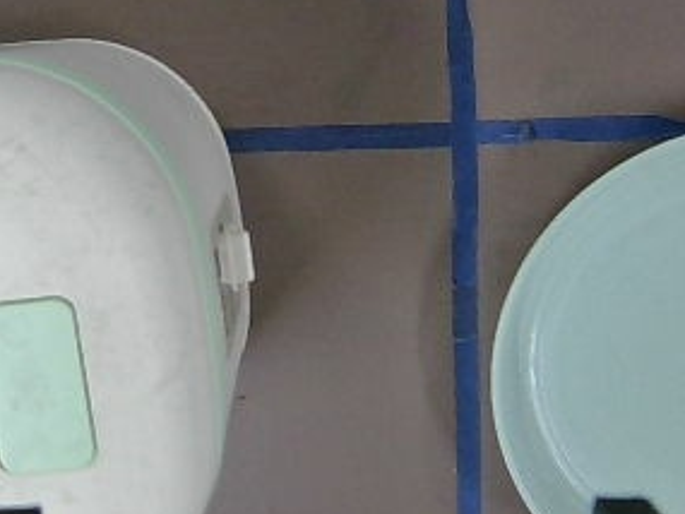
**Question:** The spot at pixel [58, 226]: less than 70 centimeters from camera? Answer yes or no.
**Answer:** yes

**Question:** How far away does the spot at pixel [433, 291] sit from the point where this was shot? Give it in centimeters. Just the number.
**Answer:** 46.3

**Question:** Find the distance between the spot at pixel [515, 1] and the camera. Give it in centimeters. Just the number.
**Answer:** 43.2

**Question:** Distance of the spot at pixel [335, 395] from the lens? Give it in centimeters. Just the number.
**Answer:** 47.6

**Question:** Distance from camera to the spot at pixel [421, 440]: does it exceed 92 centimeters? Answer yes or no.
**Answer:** no

